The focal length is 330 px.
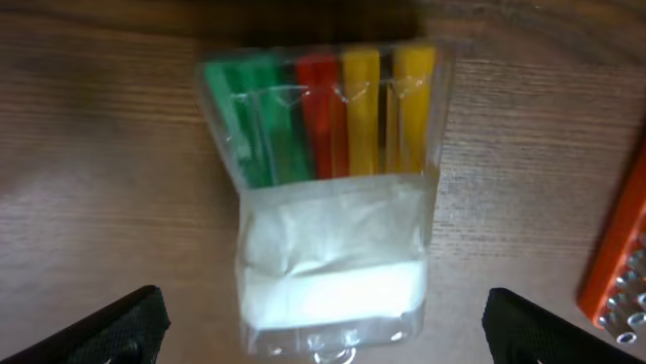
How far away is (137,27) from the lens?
0.102 m

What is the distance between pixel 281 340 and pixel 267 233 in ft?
0.150

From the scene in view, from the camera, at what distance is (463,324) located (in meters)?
0.170

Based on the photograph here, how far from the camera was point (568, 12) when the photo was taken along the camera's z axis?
0.105 metres

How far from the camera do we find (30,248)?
13.8 centimetres

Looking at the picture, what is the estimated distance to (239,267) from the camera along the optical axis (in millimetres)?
101

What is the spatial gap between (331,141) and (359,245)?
3.1cm

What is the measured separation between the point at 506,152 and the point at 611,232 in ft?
0.215

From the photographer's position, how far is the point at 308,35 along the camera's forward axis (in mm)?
105

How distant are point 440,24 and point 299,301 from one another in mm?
98

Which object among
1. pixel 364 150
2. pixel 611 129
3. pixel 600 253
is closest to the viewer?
pixel 364 150

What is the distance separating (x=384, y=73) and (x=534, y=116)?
6.7cm

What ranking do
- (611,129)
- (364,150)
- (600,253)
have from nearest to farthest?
1. (364,150)
2. (611,129)
3. (600,253)

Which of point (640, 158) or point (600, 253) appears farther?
point (600, 253)

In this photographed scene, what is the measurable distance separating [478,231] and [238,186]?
10.5 centimetres

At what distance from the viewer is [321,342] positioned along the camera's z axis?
0.385ft

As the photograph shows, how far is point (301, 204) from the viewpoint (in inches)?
3.60

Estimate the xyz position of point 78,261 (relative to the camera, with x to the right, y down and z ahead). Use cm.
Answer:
(-10.6, 3.4, 14.2)

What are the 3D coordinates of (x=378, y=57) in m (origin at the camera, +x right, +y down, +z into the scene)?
(0.015, -0.034, 0.091)

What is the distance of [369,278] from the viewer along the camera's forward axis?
103 millimetres

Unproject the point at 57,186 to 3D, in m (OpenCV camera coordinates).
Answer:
(-0.102, 0.002, 0.126)

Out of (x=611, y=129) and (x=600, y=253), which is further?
(x=600, y=253)

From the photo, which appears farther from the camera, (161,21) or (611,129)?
(611,129)
